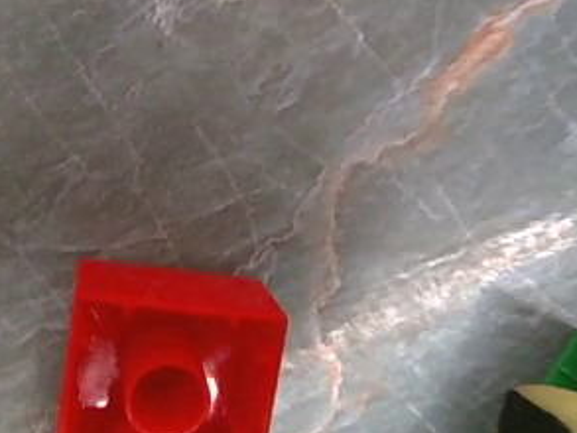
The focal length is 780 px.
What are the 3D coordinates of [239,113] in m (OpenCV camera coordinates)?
(-0.008, -0.018, 0.133)

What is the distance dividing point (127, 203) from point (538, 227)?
2.95 inches

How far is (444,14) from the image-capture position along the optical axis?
0.452 feet

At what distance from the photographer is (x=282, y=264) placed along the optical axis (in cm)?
14.0

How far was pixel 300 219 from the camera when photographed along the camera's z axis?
0.457ft

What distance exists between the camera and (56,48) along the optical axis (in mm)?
123

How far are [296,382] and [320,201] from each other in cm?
3.3

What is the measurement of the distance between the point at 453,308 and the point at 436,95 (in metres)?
0.039

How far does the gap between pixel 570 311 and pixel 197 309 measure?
0.253 ft

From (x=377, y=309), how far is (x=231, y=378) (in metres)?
0.036

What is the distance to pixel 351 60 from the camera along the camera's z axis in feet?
0.444

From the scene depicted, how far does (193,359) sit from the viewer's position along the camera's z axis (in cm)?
11.9

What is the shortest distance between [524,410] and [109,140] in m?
0.074

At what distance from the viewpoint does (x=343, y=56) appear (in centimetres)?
13.5

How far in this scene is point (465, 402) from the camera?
0.154 metres

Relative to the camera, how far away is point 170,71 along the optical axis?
0.128 m

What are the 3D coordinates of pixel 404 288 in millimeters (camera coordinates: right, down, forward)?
(20, 13, 147)

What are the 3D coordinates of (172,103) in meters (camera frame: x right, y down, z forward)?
(-0.020, -0.019, 0.129)
